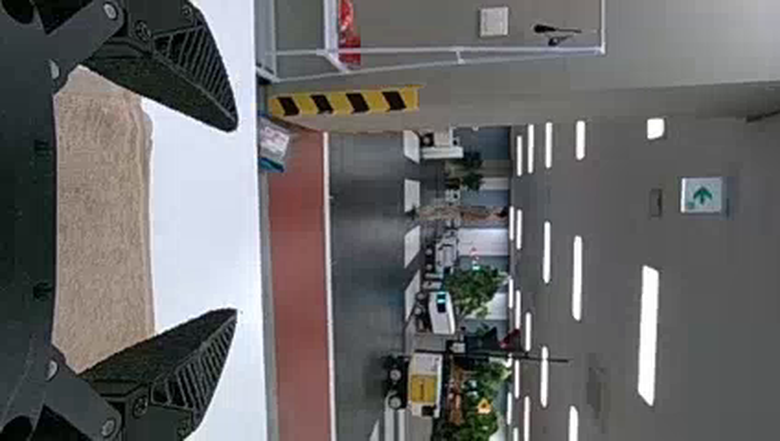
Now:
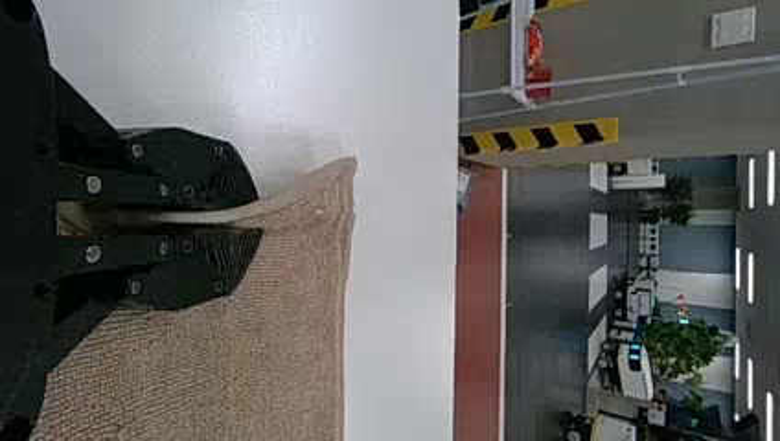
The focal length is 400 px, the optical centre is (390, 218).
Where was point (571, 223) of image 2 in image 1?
[387, 187]
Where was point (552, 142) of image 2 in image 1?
[364, 107]
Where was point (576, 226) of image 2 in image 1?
[392, 191]
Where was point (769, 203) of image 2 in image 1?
[529, 170]
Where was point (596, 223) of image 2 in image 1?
[410, 189]
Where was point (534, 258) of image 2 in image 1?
[355, 221]
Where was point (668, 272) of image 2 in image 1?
[466, 230]
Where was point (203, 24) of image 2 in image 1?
out of view
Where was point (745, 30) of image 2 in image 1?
[501, 25]
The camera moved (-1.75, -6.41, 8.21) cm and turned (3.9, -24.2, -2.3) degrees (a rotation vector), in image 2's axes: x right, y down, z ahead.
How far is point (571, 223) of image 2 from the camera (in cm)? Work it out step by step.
Match in image 1: (387, 187)
Lens distortion: small
Corrected for the turn = (387, 187) rotated by (-3.9, 24.2, 2.3) degrees = (567, 217)
Parallax in y = 217 - 223 = -6 px, too small to triangulate
Depth by eye ~ 481.6 cm
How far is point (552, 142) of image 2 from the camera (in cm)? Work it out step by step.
Match in image 1: (364, 107)
Lens distortion: small
Corrected for the turn = (364, 107) rotated by (-3.9, 24.2, 2.3) degrees = (543, 132)
Parallax in y = 132 - 142 = -10 px
Pixels from centre = 132 - 218 = -86 px
Depth = (focal length * move down - pixels from centre * move ahead) / parallax = (400 * (-6.41) - (-86) * 8.21) / (-10) = (-2564 - (-706.06)) / (-10) = -1857.94 / (-10) = 185.8 cm
